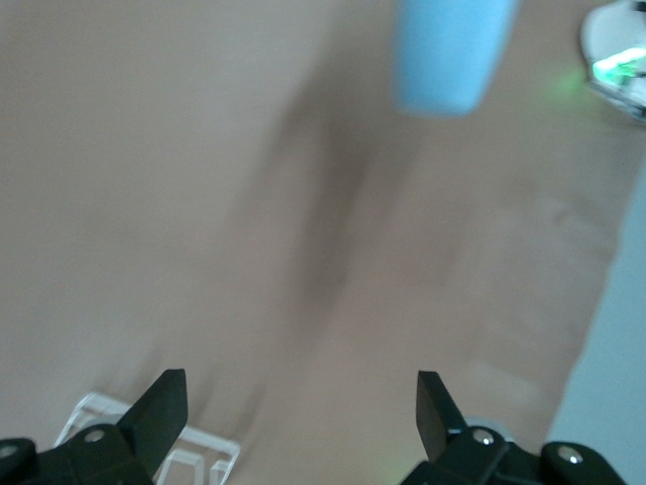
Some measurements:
The light-blue cup is positioned to the gripper's right.
In the gripper's forward direction, the gap from the tips to the light-blue cup measures 0.171 m.
